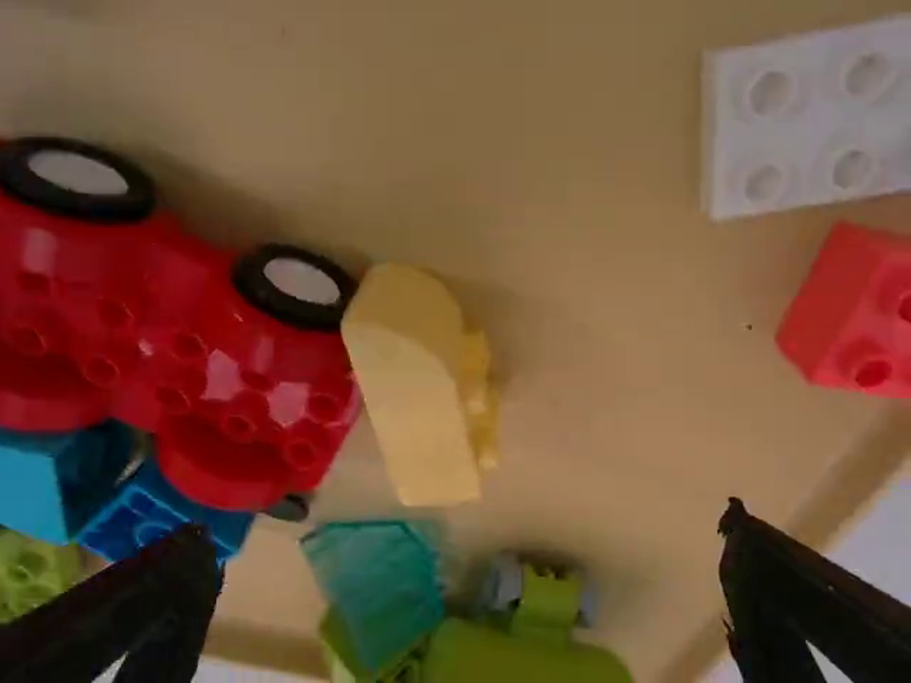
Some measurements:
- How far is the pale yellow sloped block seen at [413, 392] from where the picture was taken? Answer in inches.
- 4.5 in from the camera.
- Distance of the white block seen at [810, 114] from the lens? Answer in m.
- Close to 0.108 m.
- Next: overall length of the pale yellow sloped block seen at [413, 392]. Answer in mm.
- Somewhere around 58 mm.
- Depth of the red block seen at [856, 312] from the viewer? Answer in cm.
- Its depth is about 11.6 cm.
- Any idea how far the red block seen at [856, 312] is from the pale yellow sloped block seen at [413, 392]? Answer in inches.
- Looks like 3.7 in.
